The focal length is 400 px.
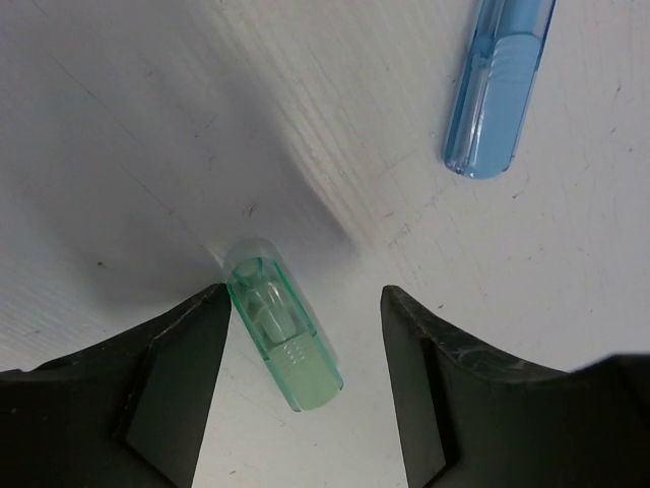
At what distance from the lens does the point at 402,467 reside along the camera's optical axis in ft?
0.875

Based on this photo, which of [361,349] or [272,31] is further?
[361,349]

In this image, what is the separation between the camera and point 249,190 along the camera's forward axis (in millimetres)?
134

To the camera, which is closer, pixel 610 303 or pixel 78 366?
pixel 78 366

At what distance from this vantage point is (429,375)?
0.084 metres

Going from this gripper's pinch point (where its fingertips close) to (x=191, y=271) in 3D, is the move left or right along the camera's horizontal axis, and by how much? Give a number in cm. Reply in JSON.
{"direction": "left", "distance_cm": 3.9}

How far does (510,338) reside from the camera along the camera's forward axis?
23.3cm

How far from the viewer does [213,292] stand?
0.134 metres

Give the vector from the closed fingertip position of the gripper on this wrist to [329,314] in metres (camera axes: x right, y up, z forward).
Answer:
(0.011, -0.012, 0.025)

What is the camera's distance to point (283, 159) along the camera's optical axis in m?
0.133

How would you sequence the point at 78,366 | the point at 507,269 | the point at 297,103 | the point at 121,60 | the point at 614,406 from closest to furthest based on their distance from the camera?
the point at 614,406 → the point at 78,366 → the point at 121,60 → the point at 297,103 → the point at 507,269

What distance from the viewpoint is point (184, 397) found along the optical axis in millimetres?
104

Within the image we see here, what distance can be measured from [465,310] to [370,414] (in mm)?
79

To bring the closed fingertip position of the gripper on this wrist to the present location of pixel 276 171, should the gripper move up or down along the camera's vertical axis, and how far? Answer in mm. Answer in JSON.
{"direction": "up", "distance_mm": 42}

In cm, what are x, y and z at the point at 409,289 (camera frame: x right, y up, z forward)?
(4.3, -1.9, 18.4)

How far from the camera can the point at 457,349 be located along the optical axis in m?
0.084

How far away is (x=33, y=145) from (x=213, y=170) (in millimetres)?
48

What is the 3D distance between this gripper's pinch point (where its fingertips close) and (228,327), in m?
0.032

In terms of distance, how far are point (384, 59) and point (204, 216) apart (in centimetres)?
7.8

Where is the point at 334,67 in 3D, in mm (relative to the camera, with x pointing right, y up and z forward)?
(5, 56, 124)

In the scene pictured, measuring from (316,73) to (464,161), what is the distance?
62 millimetres

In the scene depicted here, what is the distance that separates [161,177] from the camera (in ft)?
0.401

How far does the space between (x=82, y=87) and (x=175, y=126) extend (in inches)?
0.97

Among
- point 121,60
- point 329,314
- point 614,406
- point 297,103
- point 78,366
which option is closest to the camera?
point 614,406

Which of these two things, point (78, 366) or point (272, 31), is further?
point (272, 31)

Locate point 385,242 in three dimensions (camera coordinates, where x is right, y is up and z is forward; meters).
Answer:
(0.028, 0.002, 0.165)

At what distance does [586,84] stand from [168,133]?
163 mm
